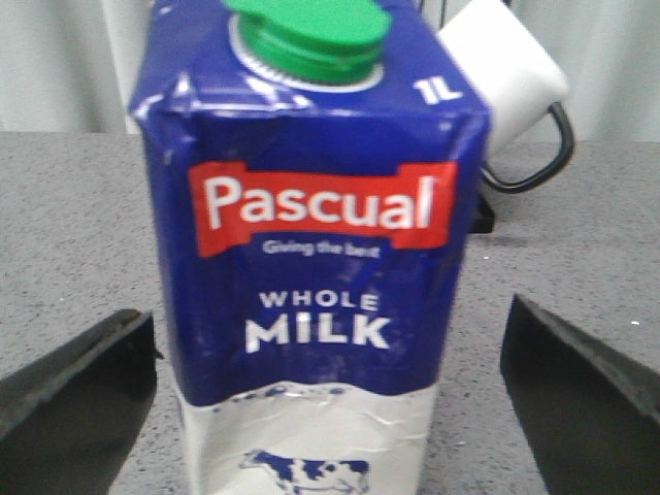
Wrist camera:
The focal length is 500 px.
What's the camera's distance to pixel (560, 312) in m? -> About 0.329 meters
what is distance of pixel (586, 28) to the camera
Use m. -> About 0.495 meters
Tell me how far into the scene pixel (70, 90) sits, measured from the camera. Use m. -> About 0.499 meters
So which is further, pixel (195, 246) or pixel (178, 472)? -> Pixel (178, 472)
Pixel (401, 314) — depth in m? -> About 0.121 meters
